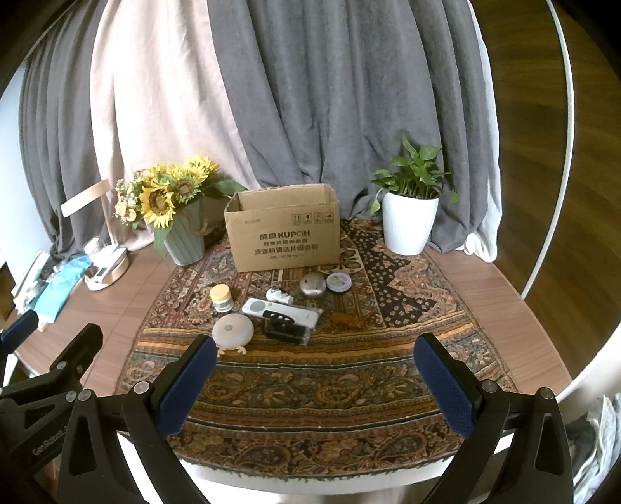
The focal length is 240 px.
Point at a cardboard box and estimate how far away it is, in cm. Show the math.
Location: (279, 228)
Endpoints: (227, 232), (339, 222)
Size in the image = √((339 − 227)² + (232 − 222)²) = 112 px
Actual size ≈ 22.7 cm
Distance from the camera = focal length × actual size ÷ size in the image = 240 × 22.7 ÷ 112 = 48.6 cm
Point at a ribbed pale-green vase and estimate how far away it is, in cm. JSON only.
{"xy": [184, 242], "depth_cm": 53.1}
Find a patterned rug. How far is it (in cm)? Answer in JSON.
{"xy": [344, 404], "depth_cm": 27.8}
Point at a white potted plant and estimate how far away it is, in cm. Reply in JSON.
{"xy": [412, 189], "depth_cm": 51.8}
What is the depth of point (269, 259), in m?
0.51
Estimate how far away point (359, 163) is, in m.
0.57
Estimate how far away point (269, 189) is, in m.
0.56
